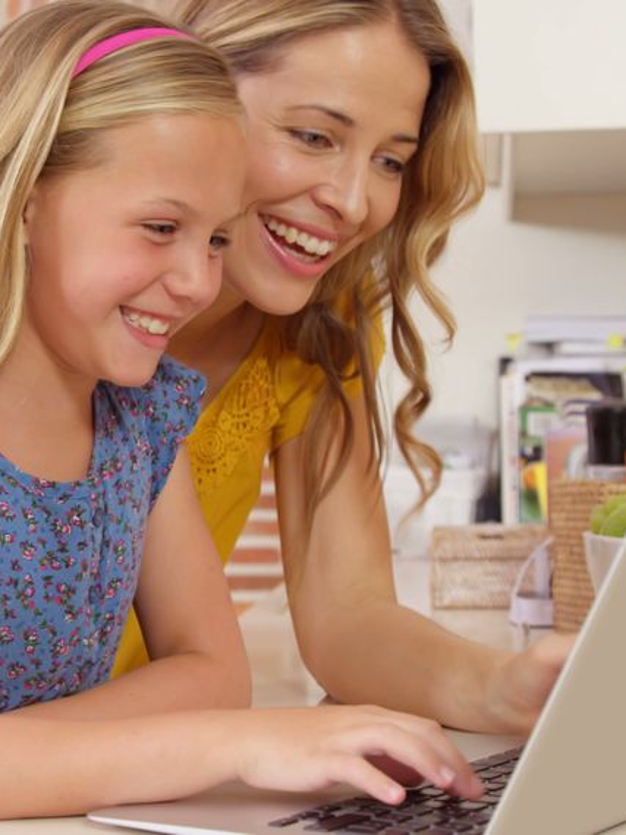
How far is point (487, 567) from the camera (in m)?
1.820
